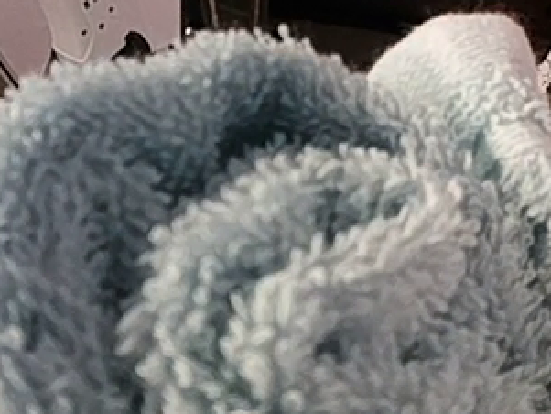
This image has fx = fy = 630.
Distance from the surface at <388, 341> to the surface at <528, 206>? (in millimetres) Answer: The surface at <388, 341> lies at a distance from the surface at <528, 206> of about 24 millimetres.
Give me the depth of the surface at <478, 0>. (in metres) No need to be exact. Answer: In this image, the depth of the surface at <478, 0> is roughly 0.16 metres.
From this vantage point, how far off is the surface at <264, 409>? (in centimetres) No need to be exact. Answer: Seen from the camera, the surface at <264, 409> lies at a depth of 5 centimetres.
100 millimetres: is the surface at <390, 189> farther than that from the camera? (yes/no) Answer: no
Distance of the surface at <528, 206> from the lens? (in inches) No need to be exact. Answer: In camera coordinates, the surface at <528, 206> has a depth of 3 inches.
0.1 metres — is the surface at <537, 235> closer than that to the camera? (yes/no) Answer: yes
